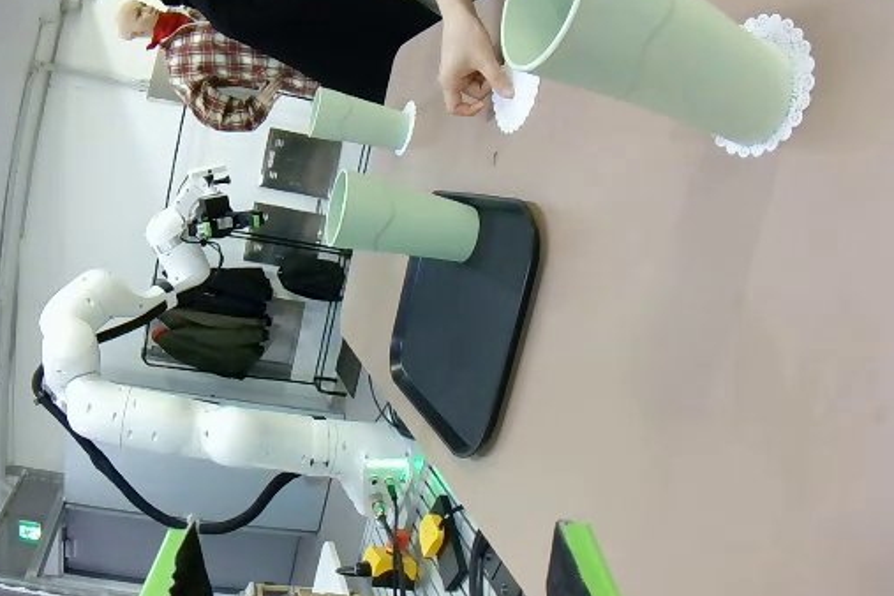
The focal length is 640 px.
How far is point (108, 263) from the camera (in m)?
4.28
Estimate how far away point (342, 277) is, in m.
4.61
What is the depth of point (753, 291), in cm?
31.6
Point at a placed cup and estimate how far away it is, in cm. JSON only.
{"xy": [376, 214], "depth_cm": 65.0}
